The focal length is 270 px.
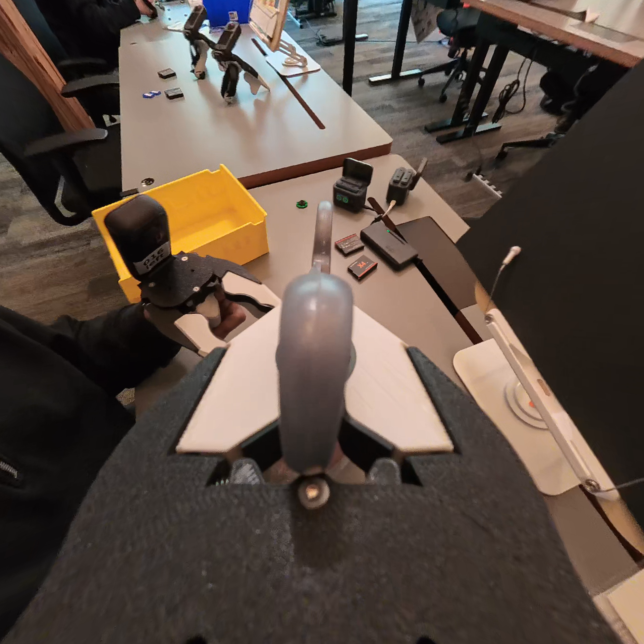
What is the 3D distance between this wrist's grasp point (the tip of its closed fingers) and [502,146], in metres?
2.52

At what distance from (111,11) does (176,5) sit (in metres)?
0.46

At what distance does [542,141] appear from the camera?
5.975 feet

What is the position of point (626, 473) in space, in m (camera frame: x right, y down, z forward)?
(0.276, 0.137, 0.246)

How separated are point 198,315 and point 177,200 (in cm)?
46.3

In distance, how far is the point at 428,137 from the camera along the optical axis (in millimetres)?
2172

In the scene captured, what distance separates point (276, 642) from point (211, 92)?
134.3cm

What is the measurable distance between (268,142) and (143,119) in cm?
45.4

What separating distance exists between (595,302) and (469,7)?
345.8cm

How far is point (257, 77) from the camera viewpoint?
919mm

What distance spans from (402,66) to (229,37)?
304.0 centimetres

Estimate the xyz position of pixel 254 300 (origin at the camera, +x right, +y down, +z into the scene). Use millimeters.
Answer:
(-73, -23, 292)

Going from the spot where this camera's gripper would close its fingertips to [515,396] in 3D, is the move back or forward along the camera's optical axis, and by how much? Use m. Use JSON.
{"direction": "forward", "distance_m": 0.275}

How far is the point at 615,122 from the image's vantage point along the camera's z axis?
0.857ft

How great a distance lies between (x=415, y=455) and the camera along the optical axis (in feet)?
0.21

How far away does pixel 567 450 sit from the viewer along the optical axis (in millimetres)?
270

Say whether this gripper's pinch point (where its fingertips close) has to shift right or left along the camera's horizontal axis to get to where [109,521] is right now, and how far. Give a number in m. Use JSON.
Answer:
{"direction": "left", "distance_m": 0.040}

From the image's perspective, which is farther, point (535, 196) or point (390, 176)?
point (390, 176)

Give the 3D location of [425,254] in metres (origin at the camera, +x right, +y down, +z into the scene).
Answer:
(0.228, -0.149, 0.595)

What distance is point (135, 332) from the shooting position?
361 millimetres

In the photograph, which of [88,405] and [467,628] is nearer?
[467,628]

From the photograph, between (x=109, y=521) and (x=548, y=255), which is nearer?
(x=109, y=521)

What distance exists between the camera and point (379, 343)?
0.322 ft

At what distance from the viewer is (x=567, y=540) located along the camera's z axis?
1.134 feet

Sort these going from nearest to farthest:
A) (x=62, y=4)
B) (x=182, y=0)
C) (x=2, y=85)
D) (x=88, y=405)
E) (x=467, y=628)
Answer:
(x=467, y=628) < (x=88, y=405) < (x=2, y=85) < (x=62, y=4) < (x=182, y=0)

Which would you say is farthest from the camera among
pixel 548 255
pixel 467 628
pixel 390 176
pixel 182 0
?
pixel 182 0

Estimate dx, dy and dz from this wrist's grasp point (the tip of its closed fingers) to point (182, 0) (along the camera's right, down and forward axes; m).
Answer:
(-0.871, -1.998, 1.540)
